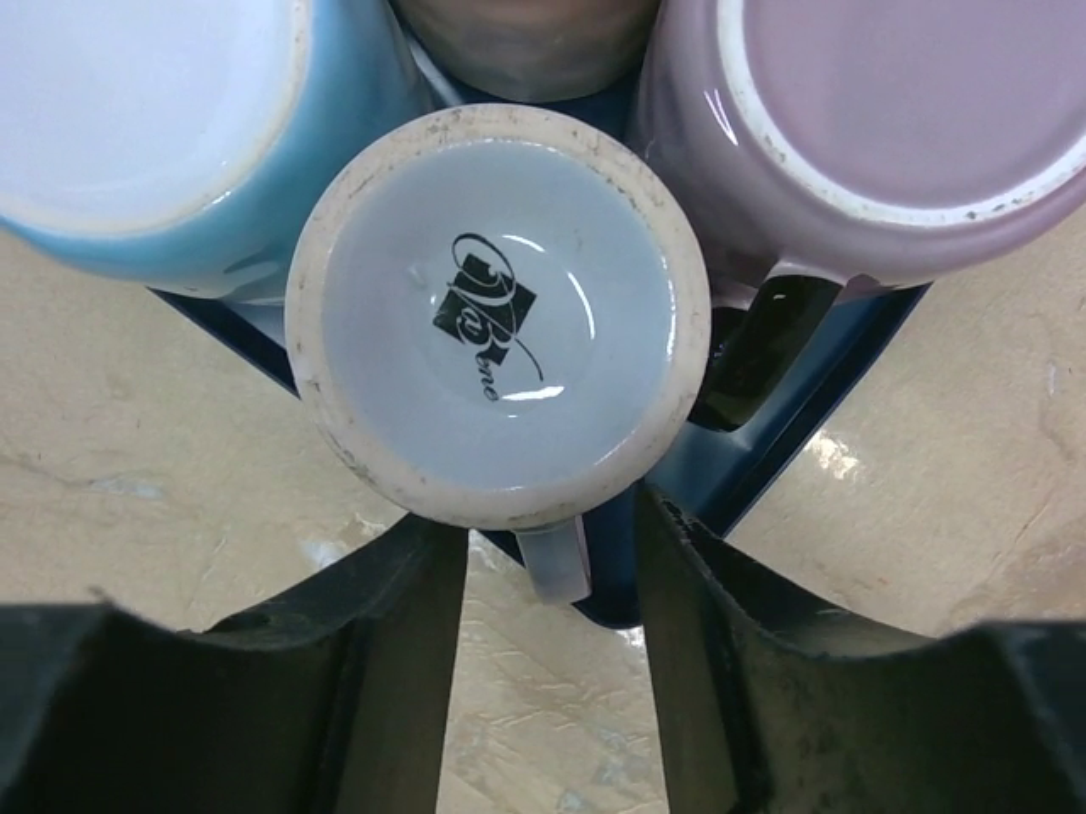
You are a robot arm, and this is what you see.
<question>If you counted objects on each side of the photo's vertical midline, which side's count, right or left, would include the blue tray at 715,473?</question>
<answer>Right</answer>
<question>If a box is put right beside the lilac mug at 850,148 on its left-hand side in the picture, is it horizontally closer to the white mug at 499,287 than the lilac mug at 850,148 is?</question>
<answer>Yes</answer>
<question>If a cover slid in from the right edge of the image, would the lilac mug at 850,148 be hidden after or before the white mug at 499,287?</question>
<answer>Before</answer>
